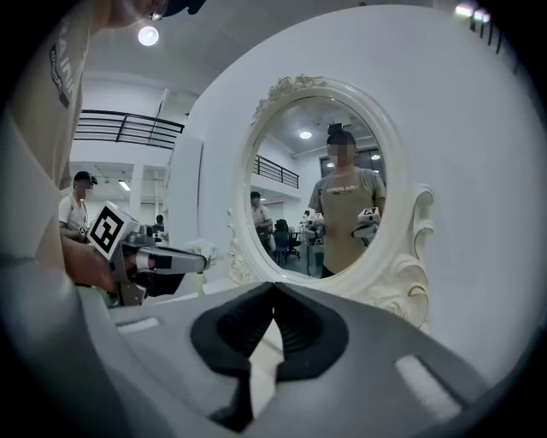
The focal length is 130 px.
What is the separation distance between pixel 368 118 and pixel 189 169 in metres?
1.266

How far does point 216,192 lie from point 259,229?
46.1 cm

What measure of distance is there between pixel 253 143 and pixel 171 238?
966 mm

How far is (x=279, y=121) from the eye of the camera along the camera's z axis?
16.14 inches

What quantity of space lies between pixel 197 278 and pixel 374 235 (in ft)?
2.255

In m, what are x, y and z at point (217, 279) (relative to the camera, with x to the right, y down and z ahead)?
(-0.292, 0.307, 0.588)

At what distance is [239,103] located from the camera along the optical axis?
1.983 ft

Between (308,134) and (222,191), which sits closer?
(308,134)

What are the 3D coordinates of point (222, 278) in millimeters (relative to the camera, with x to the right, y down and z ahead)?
(-257, 293, 576)

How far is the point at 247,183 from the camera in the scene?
0.518m

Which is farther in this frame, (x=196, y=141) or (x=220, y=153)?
(x=196, y=141)

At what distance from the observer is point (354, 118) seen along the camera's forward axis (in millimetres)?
251

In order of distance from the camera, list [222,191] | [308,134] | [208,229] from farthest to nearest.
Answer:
[208,229], [222,191], [308,134]

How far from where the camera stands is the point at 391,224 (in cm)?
19.1

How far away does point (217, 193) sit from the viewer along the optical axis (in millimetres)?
756

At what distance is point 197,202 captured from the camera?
1050 millimetres

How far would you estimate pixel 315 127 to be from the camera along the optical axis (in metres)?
0.334

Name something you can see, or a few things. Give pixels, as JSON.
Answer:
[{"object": "ornate white mirror", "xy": [318, 184]}]
